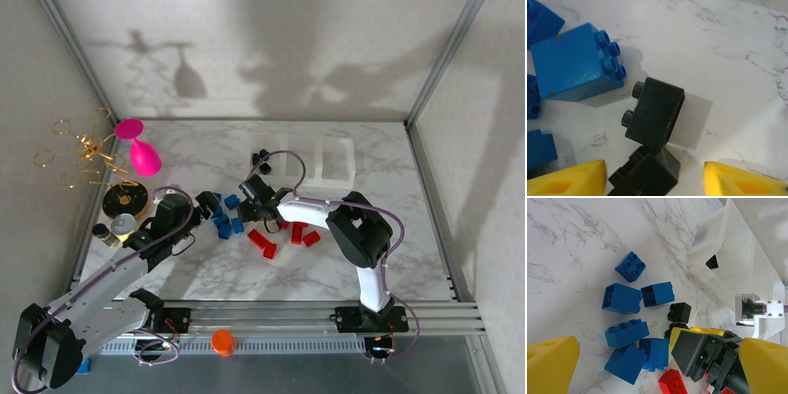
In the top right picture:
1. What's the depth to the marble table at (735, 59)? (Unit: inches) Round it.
4 inches
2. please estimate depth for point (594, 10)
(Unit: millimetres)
129 millimetres
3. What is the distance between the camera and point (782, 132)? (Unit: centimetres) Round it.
10 centimetres
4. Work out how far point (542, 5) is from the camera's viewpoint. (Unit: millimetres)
114 millimetres
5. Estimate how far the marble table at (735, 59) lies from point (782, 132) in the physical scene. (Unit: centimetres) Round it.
5 centimetres
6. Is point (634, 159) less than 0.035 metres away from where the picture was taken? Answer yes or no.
no
